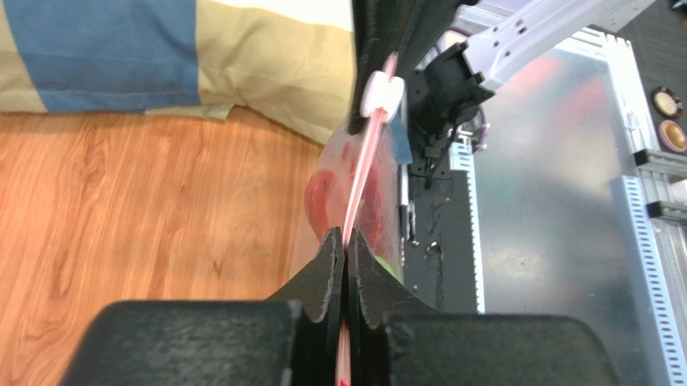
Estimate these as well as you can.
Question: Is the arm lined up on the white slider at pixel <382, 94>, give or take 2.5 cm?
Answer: Nope.

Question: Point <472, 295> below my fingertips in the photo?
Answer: Yep.

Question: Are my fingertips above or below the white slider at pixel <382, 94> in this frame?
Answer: Below.

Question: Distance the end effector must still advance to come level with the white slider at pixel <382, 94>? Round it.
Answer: ~3 cm.

